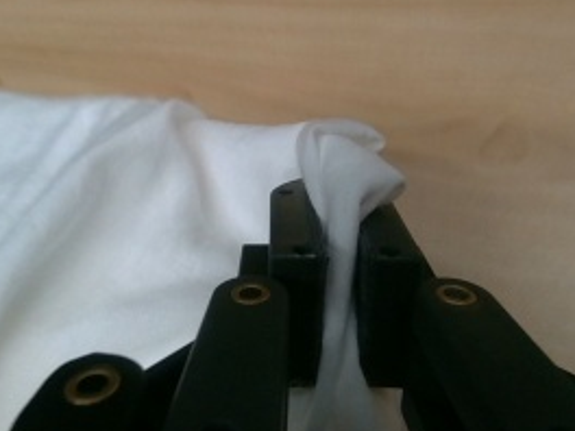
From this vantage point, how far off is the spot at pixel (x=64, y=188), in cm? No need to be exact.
Depth: 15 cm.
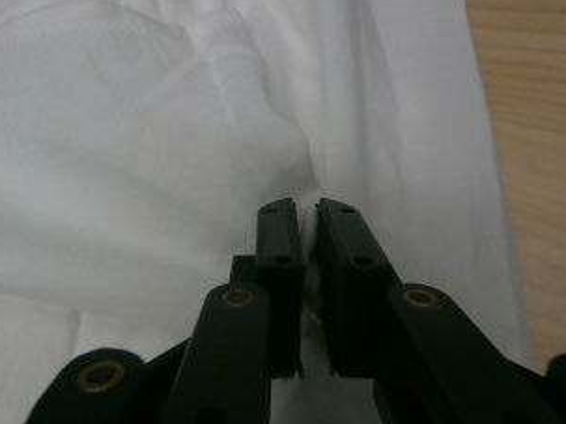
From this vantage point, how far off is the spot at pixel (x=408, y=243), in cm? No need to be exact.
Depth: 12 cm.
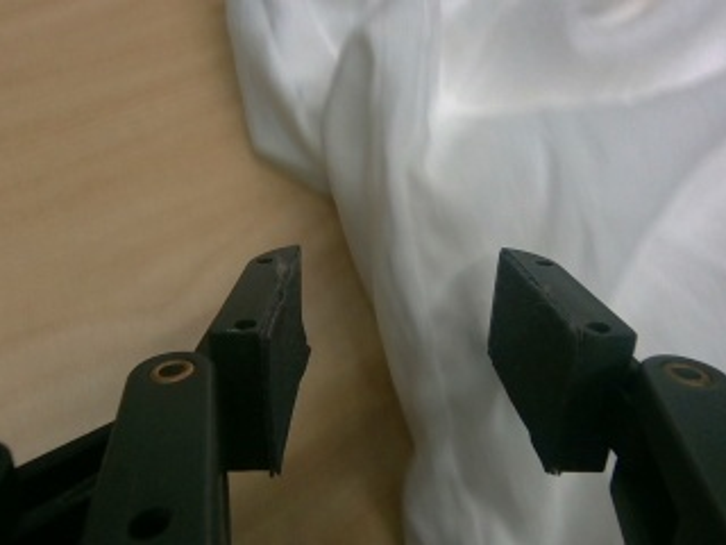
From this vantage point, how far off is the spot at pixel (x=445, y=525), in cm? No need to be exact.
Depth: 9 cm.
